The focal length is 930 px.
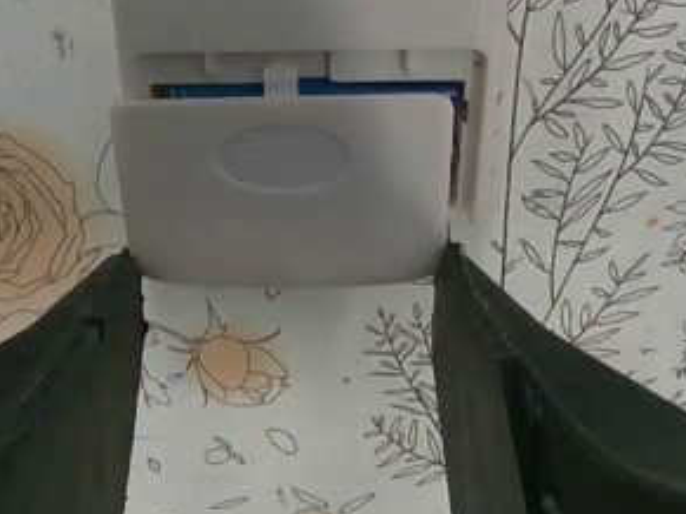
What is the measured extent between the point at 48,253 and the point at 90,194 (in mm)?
15

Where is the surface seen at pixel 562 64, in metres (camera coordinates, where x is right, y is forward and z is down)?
(0.034, 0.145, -0.030)

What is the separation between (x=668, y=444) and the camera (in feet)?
0.25

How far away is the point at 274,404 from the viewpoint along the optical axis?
0.18 metres

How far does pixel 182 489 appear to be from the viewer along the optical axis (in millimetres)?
199

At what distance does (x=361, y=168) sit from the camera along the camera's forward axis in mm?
136

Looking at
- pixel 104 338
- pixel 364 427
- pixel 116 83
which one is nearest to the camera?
pixel 104 338

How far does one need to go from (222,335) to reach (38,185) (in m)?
0.04

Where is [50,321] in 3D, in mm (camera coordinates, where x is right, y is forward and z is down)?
(-35, 111, 8)

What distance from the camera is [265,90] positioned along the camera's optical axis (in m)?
0.13

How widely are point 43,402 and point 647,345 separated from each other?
127 mm

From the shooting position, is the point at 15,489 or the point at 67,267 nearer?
the point at 15,489

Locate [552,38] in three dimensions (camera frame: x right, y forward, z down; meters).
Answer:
(0.032, 0.142, -0.034)

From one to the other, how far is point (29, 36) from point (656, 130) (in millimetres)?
102

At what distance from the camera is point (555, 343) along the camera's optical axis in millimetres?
107

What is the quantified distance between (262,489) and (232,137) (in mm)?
95

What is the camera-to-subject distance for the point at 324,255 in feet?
0.47

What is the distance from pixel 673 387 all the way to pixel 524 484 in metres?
0.11

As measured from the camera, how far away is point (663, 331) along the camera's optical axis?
0.586 ft

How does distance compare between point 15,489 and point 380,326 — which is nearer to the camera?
point 15,489

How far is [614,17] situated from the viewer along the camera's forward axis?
141 mm

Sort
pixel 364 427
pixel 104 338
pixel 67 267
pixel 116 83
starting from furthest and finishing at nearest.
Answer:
pixel 364 427 > pixel 67 267 > pixel 116 83 > pixel 104 338

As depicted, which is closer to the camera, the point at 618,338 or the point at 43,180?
the point at 43,180
